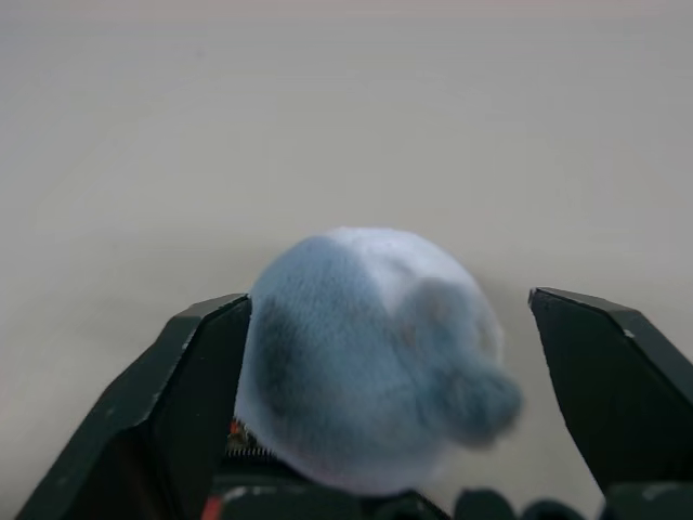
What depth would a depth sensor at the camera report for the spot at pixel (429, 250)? ~10.9 cm
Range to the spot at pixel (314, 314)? ~9.4 cm
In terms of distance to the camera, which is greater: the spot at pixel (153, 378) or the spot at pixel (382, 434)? The spot at pixel (382, 434)
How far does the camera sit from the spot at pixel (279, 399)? ~9.3 cm
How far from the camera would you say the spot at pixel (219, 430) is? ~7.7 cm
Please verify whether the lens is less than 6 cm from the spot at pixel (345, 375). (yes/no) No
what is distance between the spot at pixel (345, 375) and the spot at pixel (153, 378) ~3.8 cm
